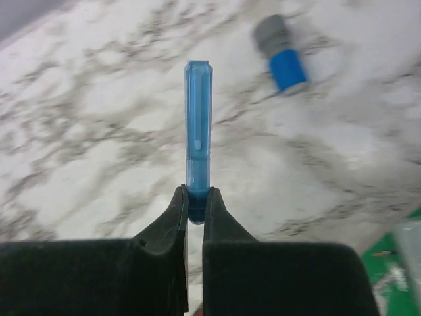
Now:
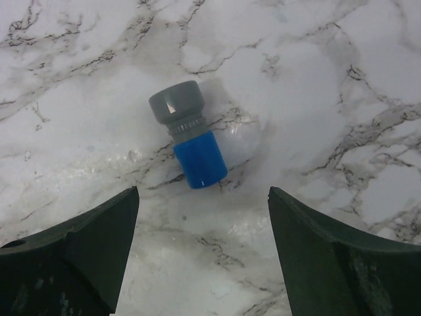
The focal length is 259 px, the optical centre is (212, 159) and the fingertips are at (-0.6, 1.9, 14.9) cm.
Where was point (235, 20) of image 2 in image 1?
out of view
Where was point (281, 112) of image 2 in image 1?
[362, 33]
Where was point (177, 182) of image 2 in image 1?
[274, 97]
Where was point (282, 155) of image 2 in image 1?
[363, 68]
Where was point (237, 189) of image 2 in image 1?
[324, 99]
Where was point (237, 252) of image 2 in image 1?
[322, 154]
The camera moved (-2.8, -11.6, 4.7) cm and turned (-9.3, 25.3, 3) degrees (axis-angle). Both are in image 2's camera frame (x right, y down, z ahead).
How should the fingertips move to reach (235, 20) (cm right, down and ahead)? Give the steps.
Same point in image 1: out of view, so can't triangulate
Depth ≈ 17.6 cm
Right of the camera ≈ 1.5 cm
Down from the camera ≈ -9.6 cm
From the fingertips = (right, down, depth) − fingertips = (1.5, -9.6, 17.6) − (-0.6, 1.9, 14.9) = (2.1, -11.5, 2.7) cm
If I closed now, would that point be between the fingertips? no
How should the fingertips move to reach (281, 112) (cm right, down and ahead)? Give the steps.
Same point in image 1: (362, 33)
Lens distortion: small
With the camera's turn undone = (362, 33) rotated by (9.3, -25.3, -3) degrees = (233, -7)
Shift in y = -7 − 112 = -119 px
Pixels from centre = -7 − 159 = -166 px
Depth = (focal length × move down − pixels from centre × move ahead) ÷ shift = (259 × (-11.6) − (-166) × 4.7) ÷ (-119) = (-3004.4 − (-780.2)) ÷ (-119) = -2224.2 ÷ (-119) = 18.7 cm
Right of the camera = (x − centre x) × depth ÷ focal length = (281 − 212) × 18.7 ÷ 259 = 5.0 cm
Down from the camera = (y − centre y) × depth ÷ focal length = (112 − 159) × 18.7 ÷ 259 = -3.4 cm
From the fingertips = (right, down, depth) − fingertips = (5.0, -3.4, 18.7) − (-0.6, 1.9, 14.9) = (5.6, -5.3, 3.8) cm
If I closed now, would that point be between the fingertips? no
